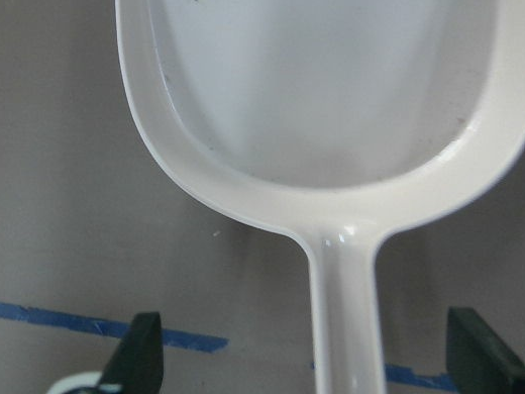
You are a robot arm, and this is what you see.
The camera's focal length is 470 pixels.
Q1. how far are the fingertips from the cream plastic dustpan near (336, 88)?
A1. 13.8 centimetres.

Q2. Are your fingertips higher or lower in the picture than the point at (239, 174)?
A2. Lower.

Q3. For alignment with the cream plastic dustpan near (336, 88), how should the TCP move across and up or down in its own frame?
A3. Right: 2.7 centimetres; up: 8.1 centimetres.

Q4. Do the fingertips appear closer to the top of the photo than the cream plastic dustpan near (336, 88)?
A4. No.

